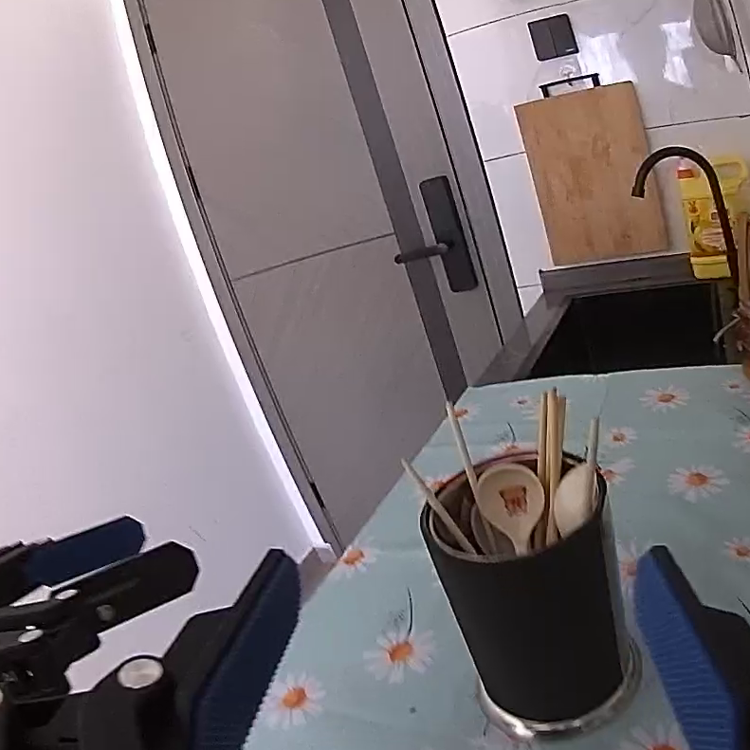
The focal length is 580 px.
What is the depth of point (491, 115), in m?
1.140
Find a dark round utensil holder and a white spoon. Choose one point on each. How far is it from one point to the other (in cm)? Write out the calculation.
Dark round utensil holder: at (540, 619), depth ~ 29.9 cm
White spoon: at (508, 495), depth ~ 36.6 cm
Gap in the image plane ~ 6.1 cm
Depth gap = 36.6 - 29.9 = 6.7 cm
Straight-line distance = sqrt(gap in the image plane**2 + depth gap**2) = sqrt(6.1**2 + 6.7**2) = 9.1 cm
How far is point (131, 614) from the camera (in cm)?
16.0
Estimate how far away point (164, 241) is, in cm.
153.9
